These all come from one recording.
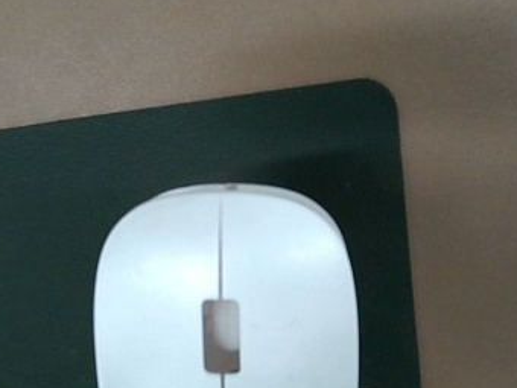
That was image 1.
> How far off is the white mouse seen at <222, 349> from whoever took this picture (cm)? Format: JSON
{"value_cm": 12.4}
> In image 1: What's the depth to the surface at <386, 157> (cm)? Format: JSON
{"value_cm": 19.0}
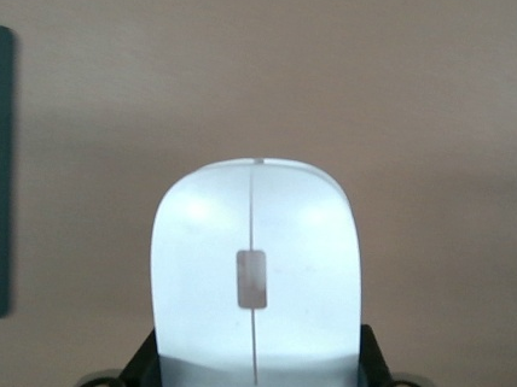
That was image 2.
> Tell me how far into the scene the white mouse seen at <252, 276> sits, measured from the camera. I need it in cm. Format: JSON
{"value_cm": 12.3}
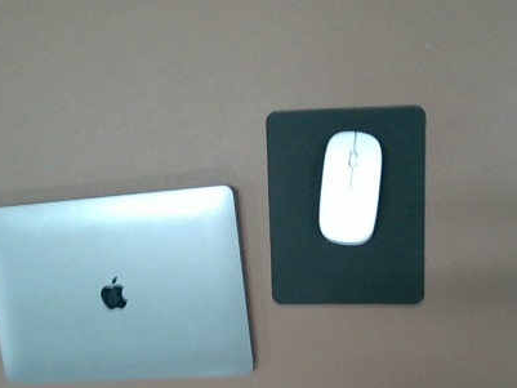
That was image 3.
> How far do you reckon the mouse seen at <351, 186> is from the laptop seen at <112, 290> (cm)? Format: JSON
{"value_cm": 29.1}
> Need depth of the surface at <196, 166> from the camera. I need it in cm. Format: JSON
{"value_cm": 55.2}
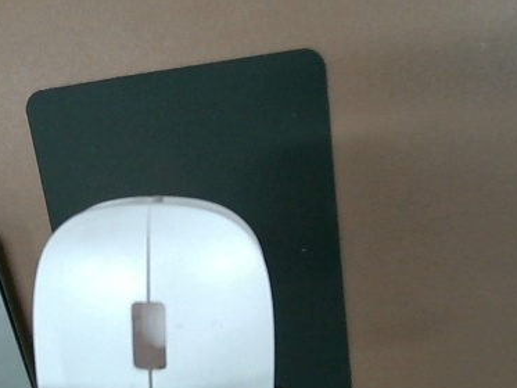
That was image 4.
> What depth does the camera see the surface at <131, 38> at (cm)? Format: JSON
{"value_cm": 28.2}
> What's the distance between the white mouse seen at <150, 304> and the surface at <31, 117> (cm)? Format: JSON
{"value_cm": 21.0}
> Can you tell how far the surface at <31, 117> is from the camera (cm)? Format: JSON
{"value_cm": 28.9}
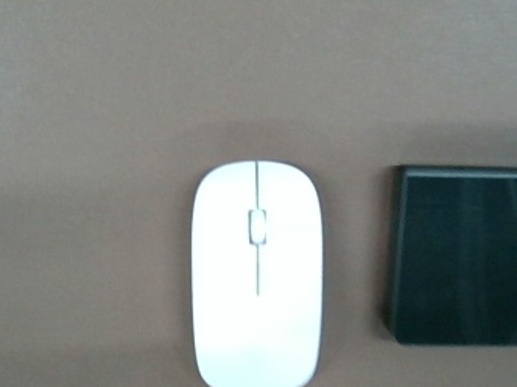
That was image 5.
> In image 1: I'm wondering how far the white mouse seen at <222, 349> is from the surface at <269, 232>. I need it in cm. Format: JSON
{"value_cm": 2.7}
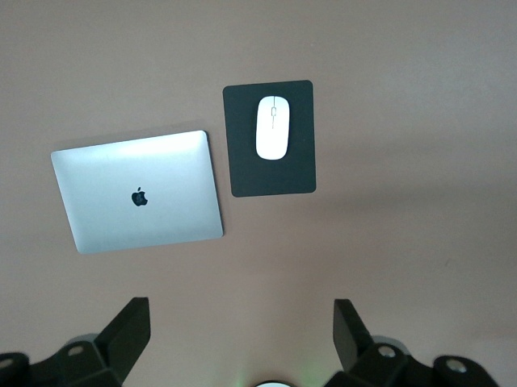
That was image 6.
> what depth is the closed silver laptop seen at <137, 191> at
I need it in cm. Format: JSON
{"value_cm": 60.7}
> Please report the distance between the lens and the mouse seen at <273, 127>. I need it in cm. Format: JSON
{"value_cm": 57.1}
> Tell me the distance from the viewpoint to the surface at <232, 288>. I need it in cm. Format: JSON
{"value_cm": 65.9}
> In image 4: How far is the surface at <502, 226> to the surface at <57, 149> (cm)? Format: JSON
{"value_cm": 24.6}
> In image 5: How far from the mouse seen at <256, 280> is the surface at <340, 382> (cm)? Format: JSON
{"value_cm": 7.9}
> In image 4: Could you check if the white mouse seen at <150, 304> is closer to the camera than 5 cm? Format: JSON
{"value": false}
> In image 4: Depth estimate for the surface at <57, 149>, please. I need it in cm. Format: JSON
{"value_cm": 29.3}
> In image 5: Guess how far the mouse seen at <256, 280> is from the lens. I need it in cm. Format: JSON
{"value_cm": 25.3}
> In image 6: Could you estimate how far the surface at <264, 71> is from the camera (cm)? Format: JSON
{"value_cm": 56.4}
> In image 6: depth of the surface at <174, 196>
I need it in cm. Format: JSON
{"value_cm": 60.8}
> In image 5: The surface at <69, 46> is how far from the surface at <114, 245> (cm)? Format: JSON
{"value_cm": 9.0}
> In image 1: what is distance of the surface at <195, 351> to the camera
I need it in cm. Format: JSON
{"value_cm": 12.4}
